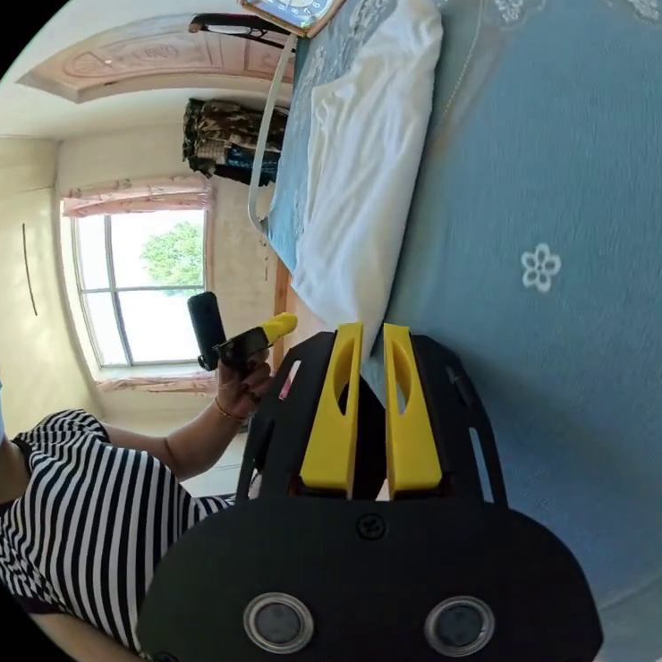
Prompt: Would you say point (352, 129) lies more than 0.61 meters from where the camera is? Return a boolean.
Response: false

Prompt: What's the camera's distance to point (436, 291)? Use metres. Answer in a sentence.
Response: Point (436, 291) lies at roughly 0.17 meters from the camera.

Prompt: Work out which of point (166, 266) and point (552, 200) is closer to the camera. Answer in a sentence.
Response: When point (166, 266) and point (552, 200) are compared by distance to the camera, the closer is point (552, 200).

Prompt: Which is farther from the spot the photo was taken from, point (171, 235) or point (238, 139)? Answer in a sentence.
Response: Of point (171, 235) and point (238, 139), the one farther from the camera is point (171, 235).

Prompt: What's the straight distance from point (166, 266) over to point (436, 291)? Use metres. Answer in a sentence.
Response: A string stretched from point (166, 266) to point (436, 291) would measure 3.94 meters.

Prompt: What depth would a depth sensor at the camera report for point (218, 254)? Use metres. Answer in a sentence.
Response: From the viewpoint of this photo, point (218, 254) is 3.17 meters away.

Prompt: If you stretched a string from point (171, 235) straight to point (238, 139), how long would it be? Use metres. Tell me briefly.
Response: Straight-line distance, point (171, 235) to point (238, 139): 1.80 meters.

